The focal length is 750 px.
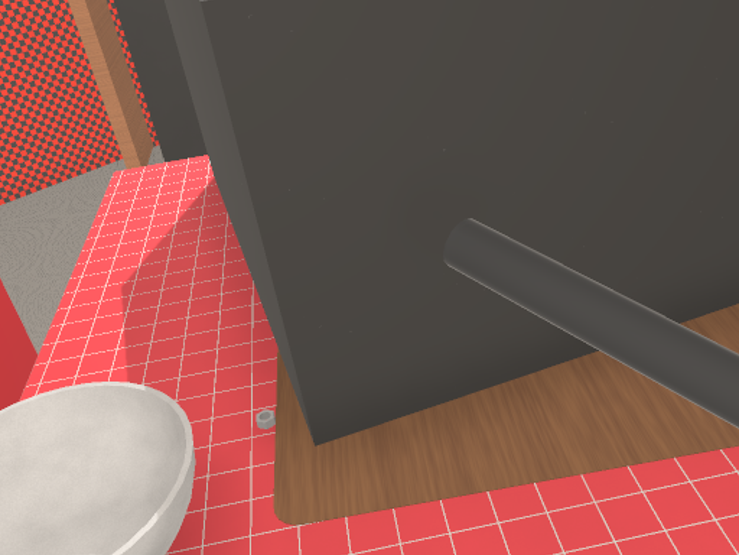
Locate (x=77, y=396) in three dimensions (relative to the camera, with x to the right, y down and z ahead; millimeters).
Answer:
(-145, 59, 375)

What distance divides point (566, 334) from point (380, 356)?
107 millimetres

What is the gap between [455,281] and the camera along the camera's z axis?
365 millimetres

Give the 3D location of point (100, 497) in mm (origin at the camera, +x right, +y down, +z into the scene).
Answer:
(-133, 109, 372)

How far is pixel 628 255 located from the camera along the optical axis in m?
0.392

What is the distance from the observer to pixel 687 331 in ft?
0.833

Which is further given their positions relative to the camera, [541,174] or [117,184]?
[117,184]

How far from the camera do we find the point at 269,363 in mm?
455

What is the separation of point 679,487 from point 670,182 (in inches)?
5.93

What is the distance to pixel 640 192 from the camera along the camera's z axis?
37.5 cm

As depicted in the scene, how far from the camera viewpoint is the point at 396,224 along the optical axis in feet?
1.118

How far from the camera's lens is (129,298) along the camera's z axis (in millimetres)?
548

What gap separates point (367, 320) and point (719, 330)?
207 mm

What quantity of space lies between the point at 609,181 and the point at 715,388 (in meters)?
0.150

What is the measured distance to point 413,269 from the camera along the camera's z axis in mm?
355
